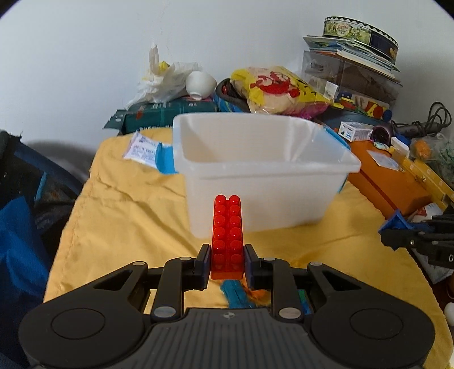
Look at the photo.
**Question:** More than 0.04 meters wide: is that true of the long red studded brick located at x=227, y=236?
**Answer:** nope

**Question:** depth of the orange box located at x=388, y=184
In m, please.
**Answer:** 0.370

**Question:** please estimate depth for the white plastic bin located at x=255, y=182
In m, please.
**Answer:** 0.255

**Question:** From the long red studded brick located at x=227, y=236, how far is the white plastic bin located at x=255, y=182 (m)?
**Answer:** 0.120

**Question:** Estimate the camera's range to the long red studded brick located at x=227, y=236. In m, please.
**Answer:** 0.151

**Question:** How far do you reckon the yellow cloth located at x=127, y=216 is from the orange box located at x=388, y=184 (m)?
**Answer:** 0.531

